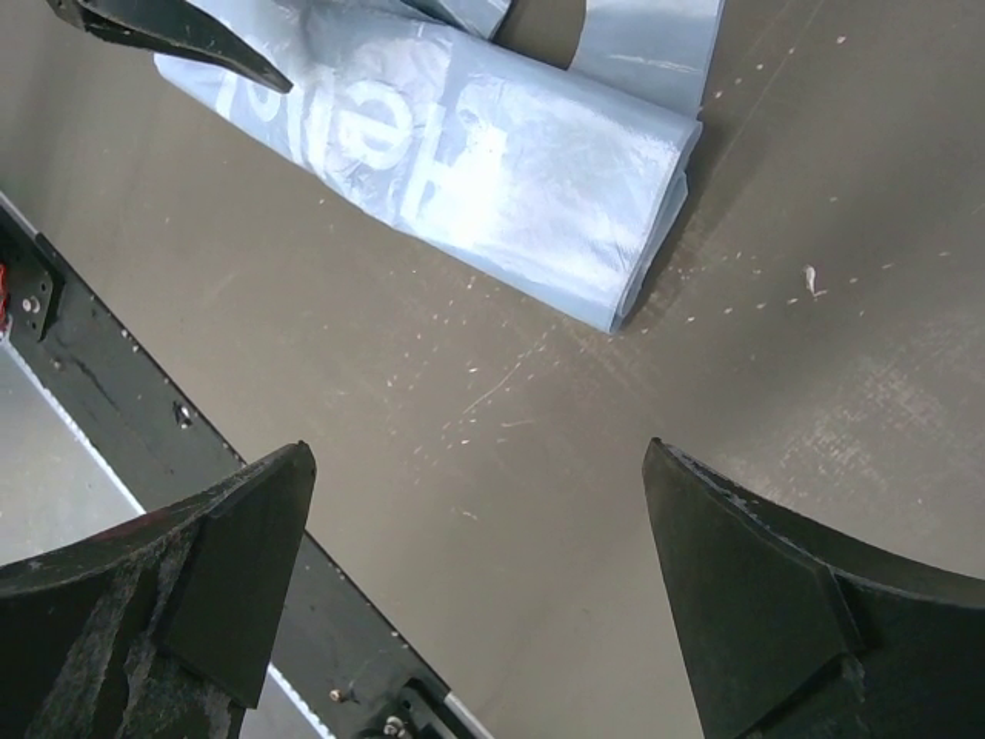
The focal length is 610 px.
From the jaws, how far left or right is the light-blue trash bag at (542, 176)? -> 26 millimetres to the right.
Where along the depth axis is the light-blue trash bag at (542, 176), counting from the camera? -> 266 millimetres.
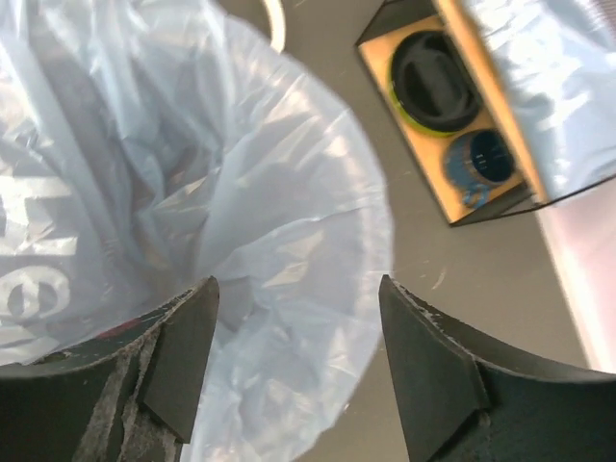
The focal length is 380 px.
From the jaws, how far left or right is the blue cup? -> 230 millimetres to the right.
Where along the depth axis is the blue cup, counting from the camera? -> 497 millimetres.
